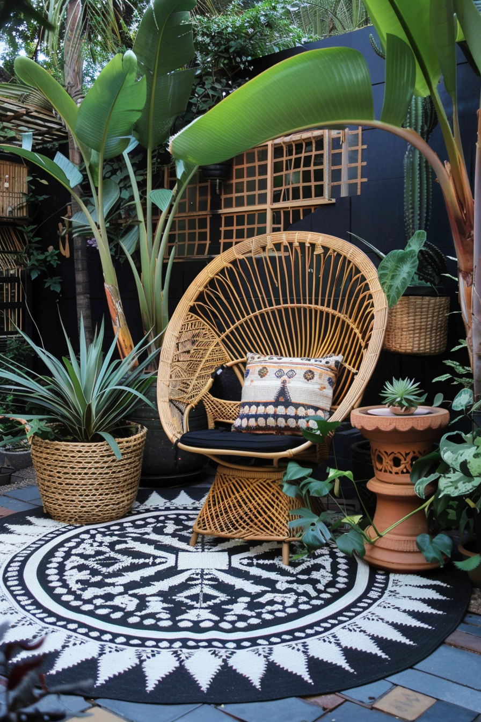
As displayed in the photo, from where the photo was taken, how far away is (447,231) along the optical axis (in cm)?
308

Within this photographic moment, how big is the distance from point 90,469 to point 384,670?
5.26 feet

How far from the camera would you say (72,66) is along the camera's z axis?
4.09m

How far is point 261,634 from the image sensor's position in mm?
1924

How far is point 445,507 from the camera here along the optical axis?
2.24m

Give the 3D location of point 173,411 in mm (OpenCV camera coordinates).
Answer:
(-300, 227, 2939)

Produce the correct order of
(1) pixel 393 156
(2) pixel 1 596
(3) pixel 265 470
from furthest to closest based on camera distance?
(1) pixel 393 156, (3) pixel 265 470, (2) pixel 1 596

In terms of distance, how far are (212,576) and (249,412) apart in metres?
0.76

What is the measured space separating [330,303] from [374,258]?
424 mm

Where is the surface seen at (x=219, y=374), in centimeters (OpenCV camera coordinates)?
(-13, 8, 395)

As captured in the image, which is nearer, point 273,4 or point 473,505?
point 473,505

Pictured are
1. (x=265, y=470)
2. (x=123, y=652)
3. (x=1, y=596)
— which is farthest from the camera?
(x=265, y=470)

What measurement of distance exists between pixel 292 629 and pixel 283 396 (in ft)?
3.52

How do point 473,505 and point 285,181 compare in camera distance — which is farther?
point 285,181

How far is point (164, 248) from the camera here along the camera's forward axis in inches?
147

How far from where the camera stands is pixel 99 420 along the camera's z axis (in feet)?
9.86

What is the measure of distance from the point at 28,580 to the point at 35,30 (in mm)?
2126

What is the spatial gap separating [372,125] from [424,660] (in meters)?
1.81

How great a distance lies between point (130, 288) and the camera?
15.3ft

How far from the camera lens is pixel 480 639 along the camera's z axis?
1.89 m

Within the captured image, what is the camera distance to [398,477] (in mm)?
2389

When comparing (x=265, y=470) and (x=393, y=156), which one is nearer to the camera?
(x=265, y=470)

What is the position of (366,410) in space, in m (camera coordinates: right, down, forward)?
(0.49, 0.19, 2.56)
